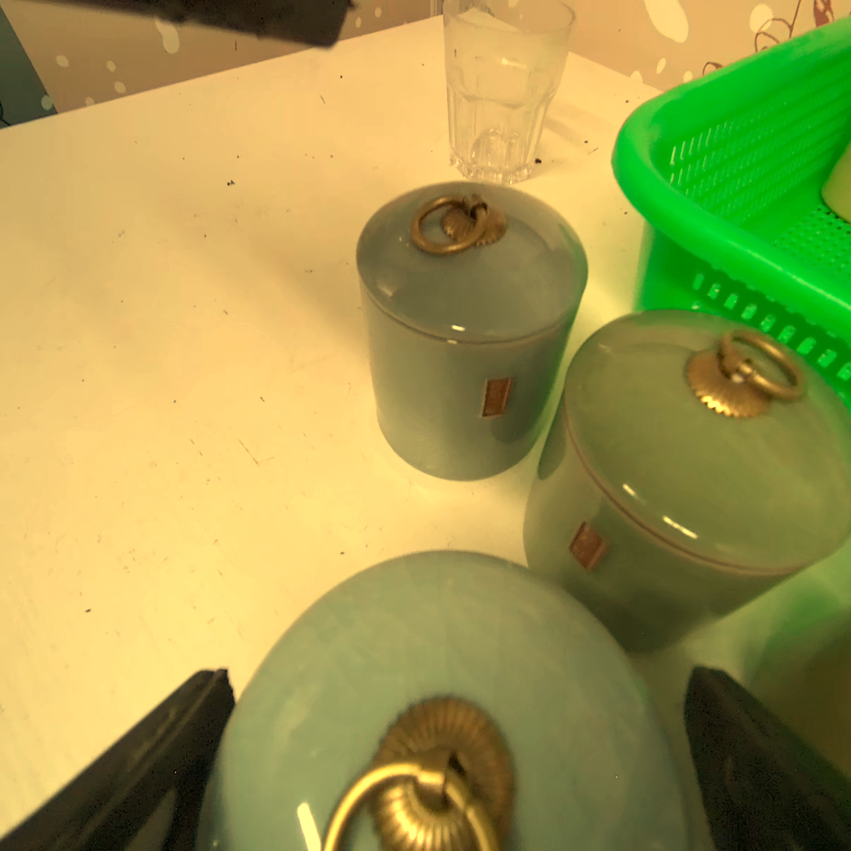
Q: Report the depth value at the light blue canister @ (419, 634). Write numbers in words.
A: Three inches
